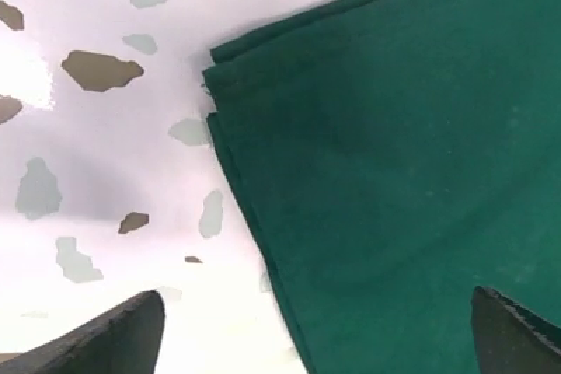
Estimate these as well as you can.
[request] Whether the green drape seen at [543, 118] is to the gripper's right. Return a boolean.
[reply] True
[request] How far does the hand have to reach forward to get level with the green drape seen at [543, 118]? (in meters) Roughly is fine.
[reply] About 0.07 meters
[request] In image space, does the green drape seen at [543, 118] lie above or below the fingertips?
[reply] Above
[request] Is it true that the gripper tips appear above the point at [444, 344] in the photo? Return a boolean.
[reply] True
